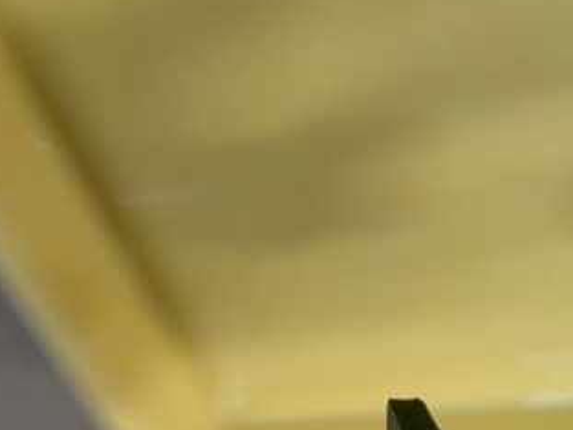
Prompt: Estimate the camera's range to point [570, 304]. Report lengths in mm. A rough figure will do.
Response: 240 millimetres

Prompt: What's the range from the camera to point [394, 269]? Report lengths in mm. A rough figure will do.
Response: 239 millimetres

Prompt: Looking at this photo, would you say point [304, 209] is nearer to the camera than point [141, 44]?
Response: Nope

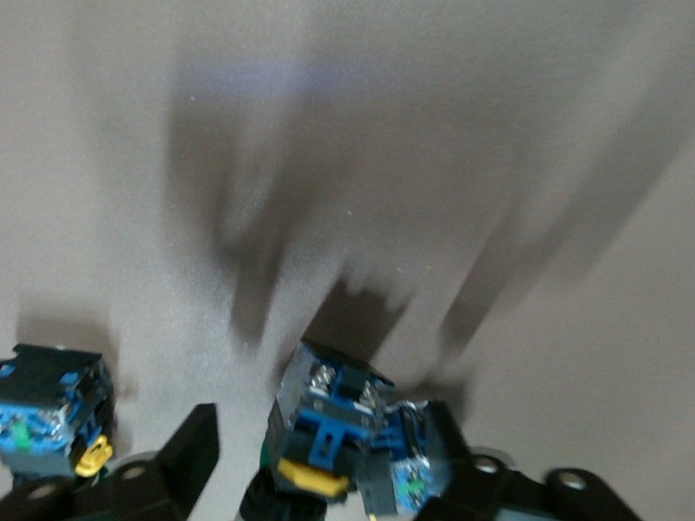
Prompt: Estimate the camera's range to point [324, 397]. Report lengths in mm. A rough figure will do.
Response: 137 millimetres

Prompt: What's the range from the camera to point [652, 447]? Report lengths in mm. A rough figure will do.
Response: 200 millimetres

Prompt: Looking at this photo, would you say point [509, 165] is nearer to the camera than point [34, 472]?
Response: Yep

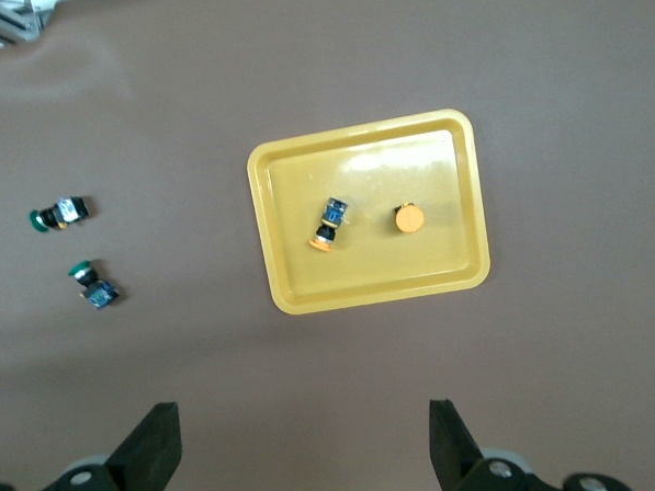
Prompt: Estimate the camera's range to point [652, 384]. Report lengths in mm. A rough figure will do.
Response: 641 millimetres

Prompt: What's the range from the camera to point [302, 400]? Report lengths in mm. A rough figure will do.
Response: 702 millimetres

